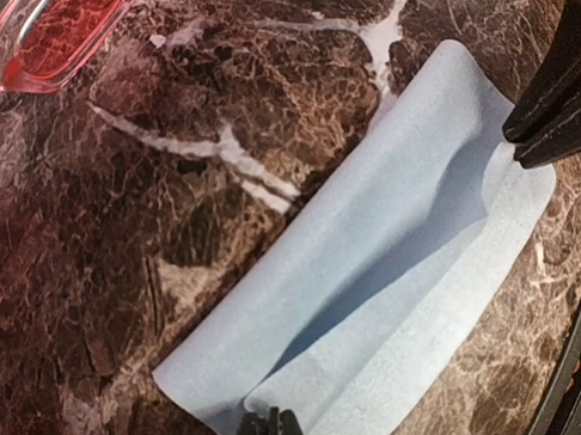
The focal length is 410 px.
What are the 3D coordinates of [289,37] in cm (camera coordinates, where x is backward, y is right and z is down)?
(-12.8, 0.0, -6.0)

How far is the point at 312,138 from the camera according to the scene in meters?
0.122

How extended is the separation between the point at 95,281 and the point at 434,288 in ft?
0.326

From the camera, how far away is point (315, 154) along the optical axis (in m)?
0.121

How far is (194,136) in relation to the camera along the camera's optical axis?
4.64 inches

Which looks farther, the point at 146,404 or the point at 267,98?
the point at 267,98

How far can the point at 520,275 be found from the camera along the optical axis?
0.402 ft

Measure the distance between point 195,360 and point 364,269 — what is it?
0.175 ft

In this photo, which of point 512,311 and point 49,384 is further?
point 512,311

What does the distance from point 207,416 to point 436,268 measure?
0.259 feet

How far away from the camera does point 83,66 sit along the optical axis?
118mm

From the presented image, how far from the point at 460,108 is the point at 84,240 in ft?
0.416

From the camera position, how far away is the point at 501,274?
0.397 feet

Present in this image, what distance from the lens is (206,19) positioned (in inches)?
4.94

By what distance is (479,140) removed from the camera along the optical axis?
0.127 m

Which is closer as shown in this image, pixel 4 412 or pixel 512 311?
pixel 4 412

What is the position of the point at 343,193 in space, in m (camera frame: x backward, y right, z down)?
(-0.116, 0.015, -0.007)

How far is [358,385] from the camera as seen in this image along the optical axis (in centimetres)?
11.0

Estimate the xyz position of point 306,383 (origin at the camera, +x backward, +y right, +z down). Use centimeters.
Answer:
(-10.7, 0.5, 4.6)

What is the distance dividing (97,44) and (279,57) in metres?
0.061

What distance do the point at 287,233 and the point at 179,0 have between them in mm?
89
